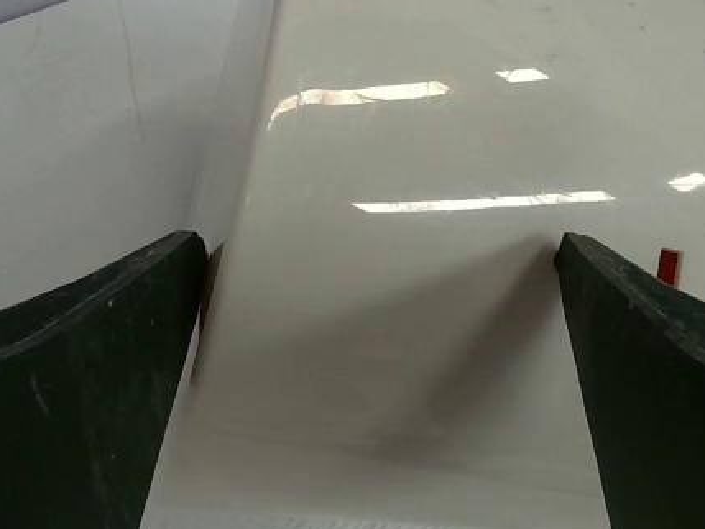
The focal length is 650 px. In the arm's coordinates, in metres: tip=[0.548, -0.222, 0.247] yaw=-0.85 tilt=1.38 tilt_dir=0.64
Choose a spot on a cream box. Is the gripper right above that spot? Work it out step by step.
Cream box: pixel (513, 222)
Going straight down, the gripper lands at: (378, 249)
Gap right in the image ≈ 0.026 m
Gap up in the image ≈ 0.005 m
Image right, in the arm's axes = (cos(yaw), sin(yaw)) = (cos(-0.85), sin(-0.85)) = (0.660, -0.751)
Image up, in the arm's axes = (-sin(yaw), cos(yaw)) = (0.751, 0.660)
Move = gap right × image right + gap up × image up = 0.026 × (0.660, -0.751) + 0.005 × (0.751, 0.660) = (0.021, -0.016) m
Target = tip + move = (0.548, -0.222) + (0.021, -0.016) = (0.569, -0.238) m
Distance to move = √(0.021² + (-0.016)²) = 0.026 m
Lined up (within 0.02 m)? 0.026 ≥ 0.02, so no
